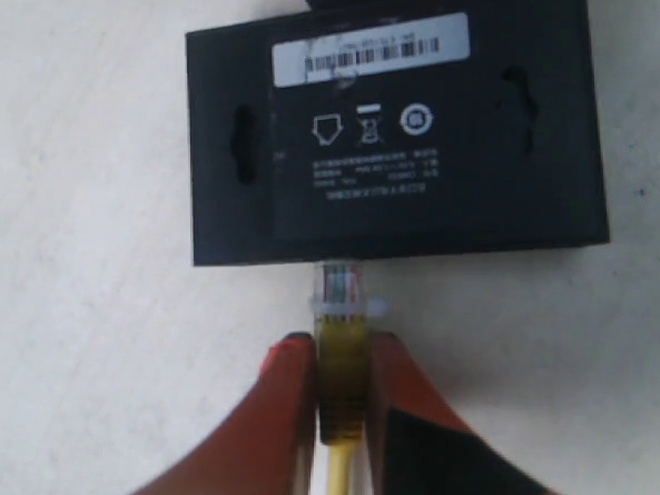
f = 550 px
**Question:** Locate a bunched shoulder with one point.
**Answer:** I can't spot any bunched shoulder.

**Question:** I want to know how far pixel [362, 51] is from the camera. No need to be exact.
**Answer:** 106 mm

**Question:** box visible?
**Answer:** Yes

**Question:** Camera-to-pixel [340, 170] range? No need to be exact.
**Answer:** 107 mm

